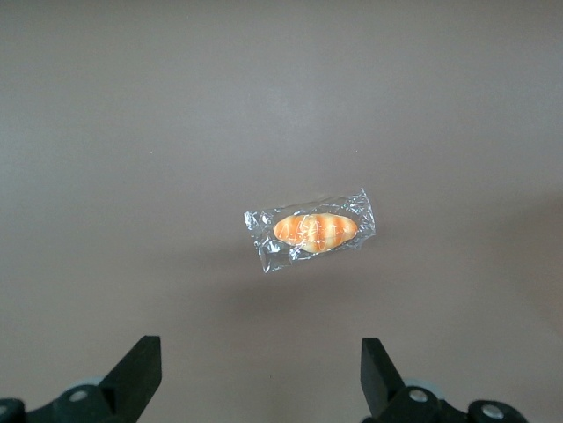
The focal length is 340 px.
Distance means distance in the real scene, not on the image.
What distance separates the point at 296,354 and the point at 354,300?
0.142m

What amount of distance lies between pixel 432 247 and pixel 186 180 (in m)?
0.430

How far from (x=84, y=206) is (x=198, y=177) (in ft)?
0.647

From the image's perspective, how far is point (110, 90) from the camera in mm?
539

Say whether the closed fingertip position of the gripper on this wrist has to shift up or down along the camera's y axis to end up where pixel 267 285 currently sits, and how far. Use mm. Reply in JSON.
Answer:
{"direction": "down", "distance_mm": 66}

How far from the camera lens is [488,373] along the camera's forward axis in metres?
0.615

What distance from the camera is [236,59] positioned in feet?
1.751

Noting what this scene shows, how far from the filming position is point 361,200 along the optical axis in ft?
1.863

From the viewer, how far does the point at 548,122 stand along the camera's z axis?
55.1 centimetres

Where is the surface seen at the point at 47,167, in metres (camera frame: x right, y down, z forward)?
(-0.388, -0.079, 0.556)

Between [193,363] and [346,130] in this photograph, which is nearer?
[346,130]

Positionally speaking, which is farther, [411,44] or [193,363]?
[193,363]

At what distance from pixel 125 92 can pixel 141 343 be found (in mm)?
511

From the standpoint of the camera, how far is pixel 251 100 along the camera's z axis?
543 millimetres

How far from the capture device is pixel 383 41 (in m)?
0.532

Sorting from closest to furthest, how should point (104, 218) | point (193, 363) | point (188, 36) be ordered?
point (188, 36) < point (104, 218) < point (193, 363)

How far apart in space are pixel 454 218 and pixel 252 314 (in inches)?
15.05

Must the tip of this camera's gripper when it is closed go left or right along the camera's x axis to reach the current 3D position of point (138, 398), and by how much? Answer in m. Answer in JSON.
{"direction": "left", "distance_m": 0.042}

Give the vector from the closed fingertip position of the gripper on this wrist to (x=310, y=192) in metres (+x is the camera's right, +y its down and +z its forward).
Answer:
(0.055, -0.091, 0.402)

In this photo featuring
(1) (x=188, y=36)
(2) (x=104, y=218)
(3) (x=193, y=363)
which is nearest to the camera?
(1) (x=188, y=36)

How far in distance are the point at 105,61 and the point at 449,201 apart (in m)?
0.601

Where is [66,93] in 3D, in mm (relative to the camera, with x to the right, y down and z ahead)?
(-346, -194, 539)

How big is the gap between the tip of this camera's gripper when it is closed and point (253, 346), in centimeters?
47.8

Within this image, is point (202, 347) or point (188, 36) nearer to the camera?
point (188, 36)

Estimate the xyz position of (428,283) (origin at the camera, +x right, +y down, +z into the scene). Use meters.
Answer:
(0.251, 0.116, 0.590)

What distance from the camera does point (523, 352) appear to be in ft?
2.006

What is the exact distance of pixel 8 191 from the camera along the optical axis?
56.1cm
